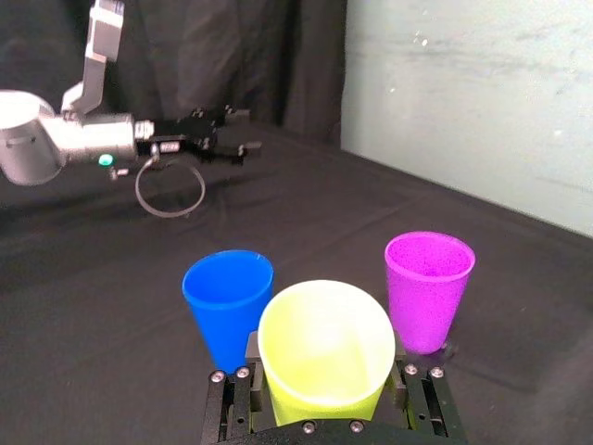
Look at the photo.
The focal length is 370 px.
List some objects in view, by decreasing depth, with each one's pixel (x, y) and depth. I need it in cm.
purple cup: [428, 273]; 31.0 cm
blue cup: [227, 294]; 29.7 cm

